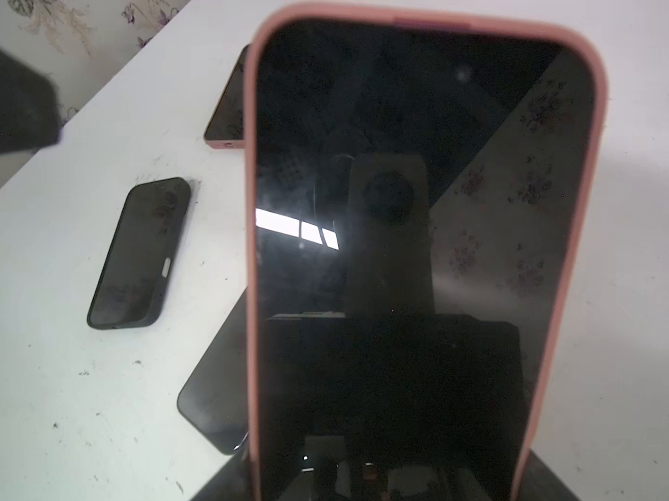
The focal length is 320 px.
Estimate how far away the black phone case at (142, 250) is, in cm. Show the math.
Real span ≈ 15.0 cm
Edges: (119, 328), (164, 179)
Span in the image = √((164 - 119)² + (328 - 179)²) = 156 px
Distance = focal length · real span / span in the image = 320 · 15.0 / 156 = 30.8 cm
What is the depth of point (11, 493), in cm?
25.9
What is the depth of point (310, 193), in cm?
7.3
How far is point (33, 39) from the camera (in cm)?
44.0
